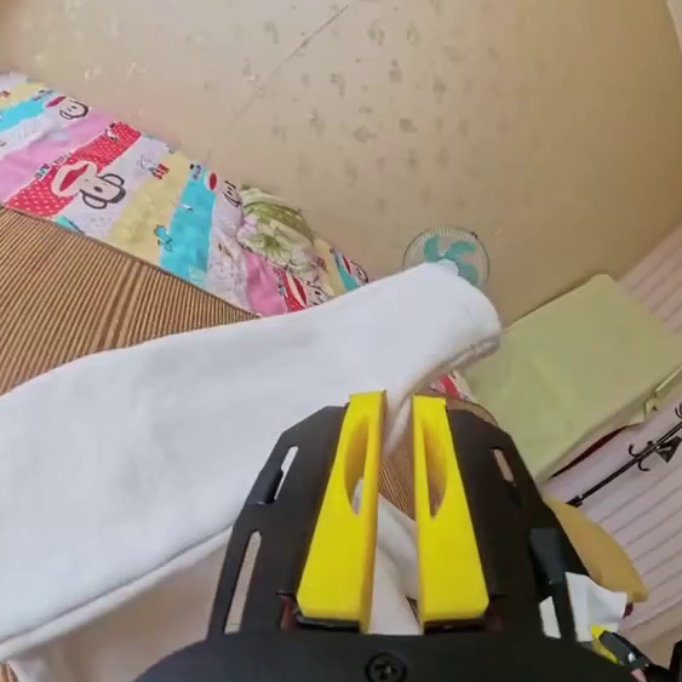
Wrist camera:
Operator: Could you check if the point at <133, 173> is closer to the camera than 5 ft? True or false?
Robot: true
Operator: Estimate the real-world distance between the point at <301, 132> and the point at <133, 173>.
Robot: around 2.4 ft
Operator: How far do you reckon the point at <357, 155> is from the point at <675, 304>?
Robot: around 8.9 ft
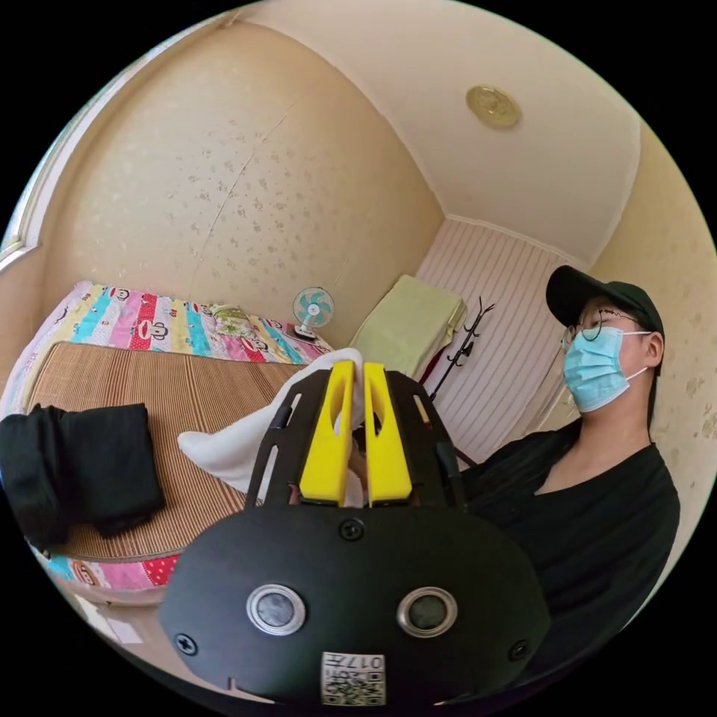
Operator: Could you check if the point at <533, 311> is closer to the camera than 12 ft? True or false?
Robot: true
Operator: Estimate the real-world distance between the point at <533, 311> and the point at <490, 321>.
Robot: around 2.2 ft
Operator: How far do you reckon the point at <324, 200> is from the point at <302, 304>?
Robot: around 3.6 ft
